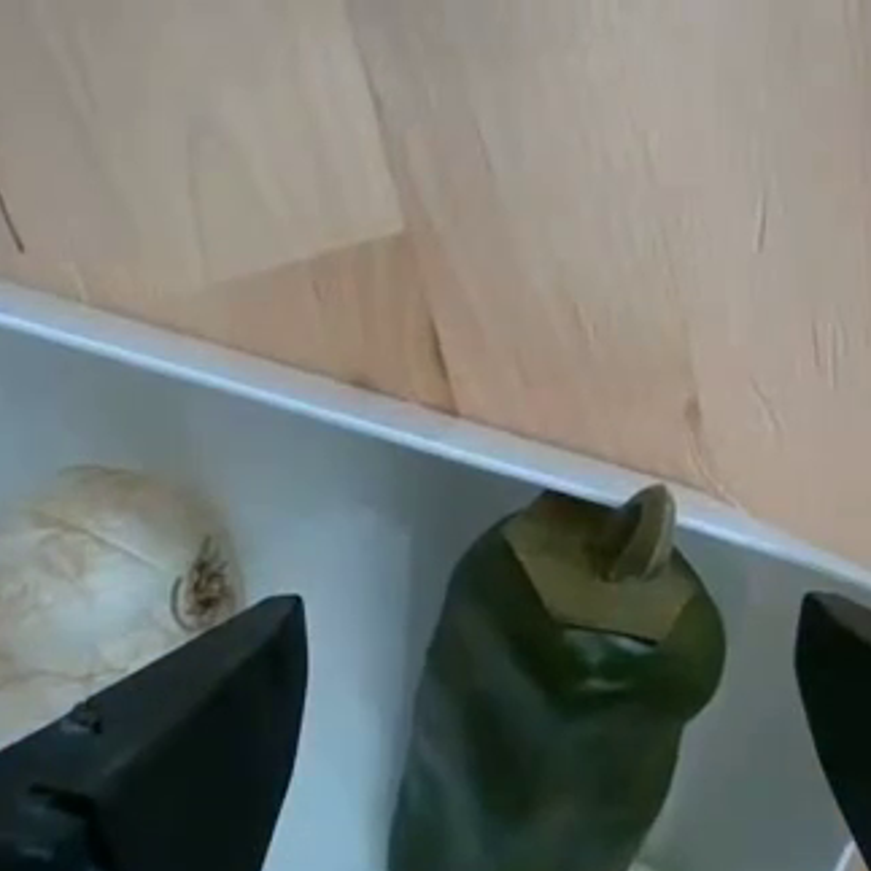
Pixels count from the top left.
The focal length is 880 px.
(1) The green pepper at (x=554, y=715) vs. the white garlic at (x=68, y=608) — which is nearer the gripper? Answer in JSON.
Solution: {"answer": "green pepper"}
